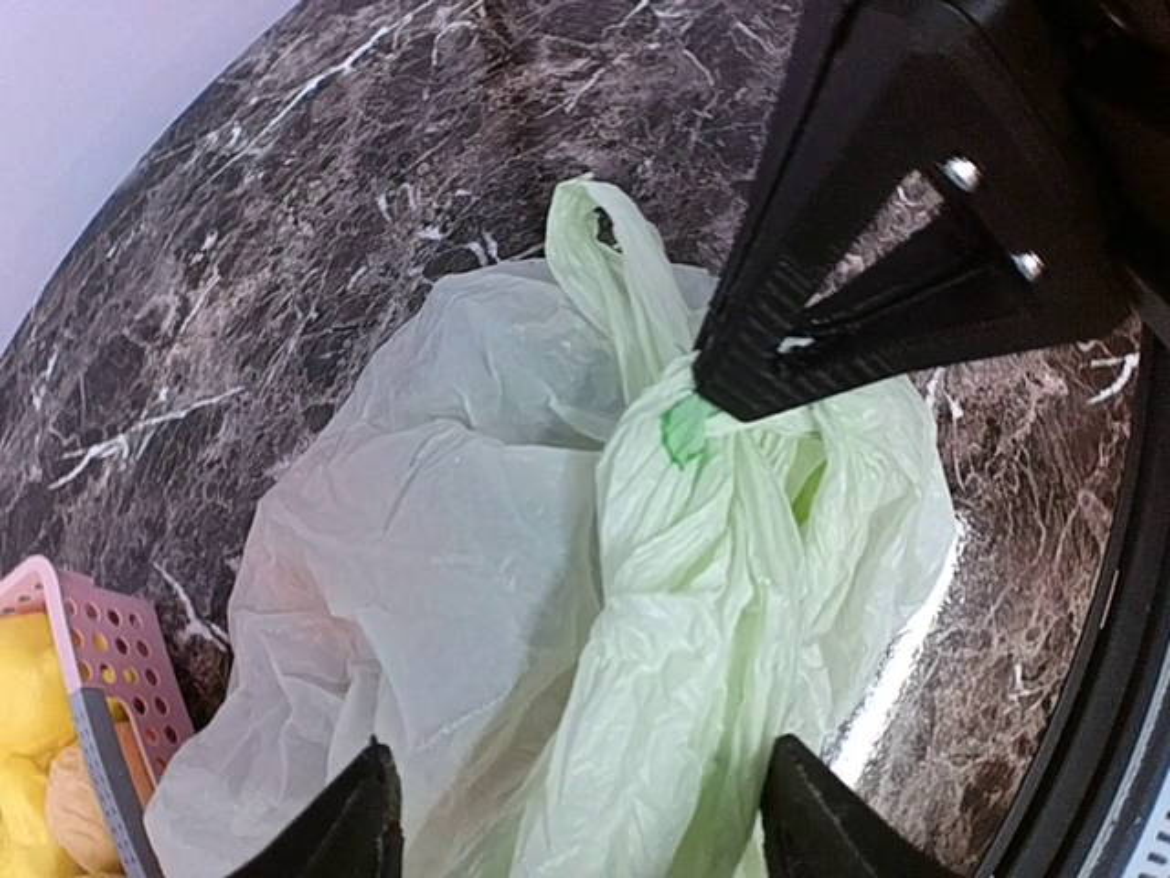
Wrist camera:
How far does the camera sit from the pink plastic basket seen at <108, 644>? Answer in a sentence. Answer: The range from the camera to the pink plastic basket seen at <108, 644> is 21.7 centimeters.
